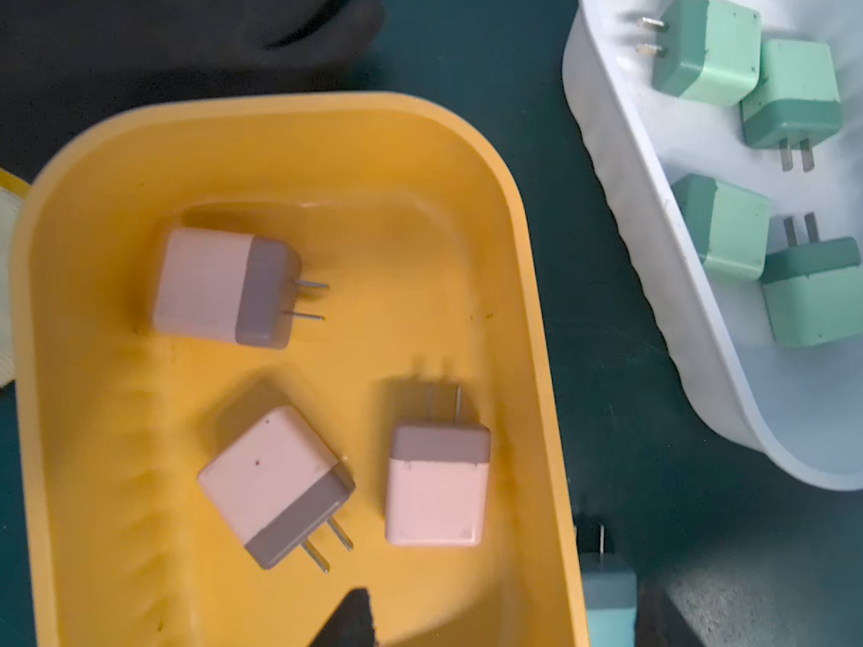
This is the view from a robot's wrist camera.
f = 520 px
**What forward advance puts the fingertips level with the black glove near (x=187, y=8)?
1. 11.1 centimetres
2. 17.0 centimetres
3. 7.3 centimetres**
2

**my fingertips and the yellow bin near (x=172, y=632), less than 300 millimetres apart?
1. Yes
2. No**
1

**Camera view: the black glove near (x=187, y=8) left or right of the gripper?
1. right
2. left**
2

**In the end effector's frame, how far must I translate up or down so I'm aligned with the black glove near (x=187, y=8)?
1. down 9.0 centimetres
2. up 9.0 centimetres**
2

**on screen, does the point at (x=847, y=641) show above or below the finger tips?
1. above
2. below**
2

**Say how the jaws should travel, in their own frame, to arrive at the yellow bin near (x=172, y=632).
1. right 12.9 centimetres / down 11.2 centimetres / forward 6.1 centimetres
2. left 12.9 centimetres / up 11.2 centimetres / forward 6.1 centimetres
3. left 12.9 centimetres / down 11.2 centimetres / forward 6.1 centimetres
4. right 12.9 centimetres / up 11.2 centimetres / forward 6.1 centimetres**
3

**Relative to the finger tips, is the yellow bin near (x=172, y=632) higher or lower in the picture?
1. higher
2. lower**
2

